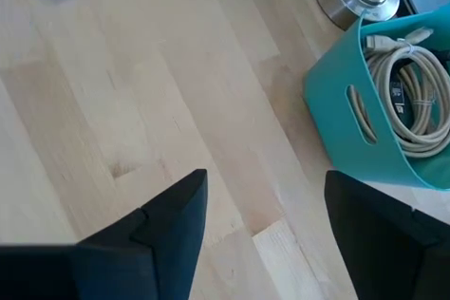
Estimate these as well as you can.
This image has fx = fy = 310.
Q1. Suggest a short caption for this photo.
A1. Teal bin of cables on wood

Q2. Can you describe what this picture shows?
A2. Two dark gripper fingers reach over a light wooden surface, with a teal bin holding a coiled pale cable at the upper right.

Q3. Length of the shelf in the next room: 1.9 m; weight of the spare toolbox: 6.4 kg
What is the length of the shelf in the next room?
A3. 1.9 m

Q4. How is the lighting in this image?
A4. The lighting is soft and fairly even, with the wooden surface clearly visible.

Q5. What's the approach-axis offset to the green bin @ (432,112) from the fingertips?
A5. 11.8 inches

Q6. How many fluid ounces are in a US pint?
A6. There are 16 US fluid ounces in a US pint.

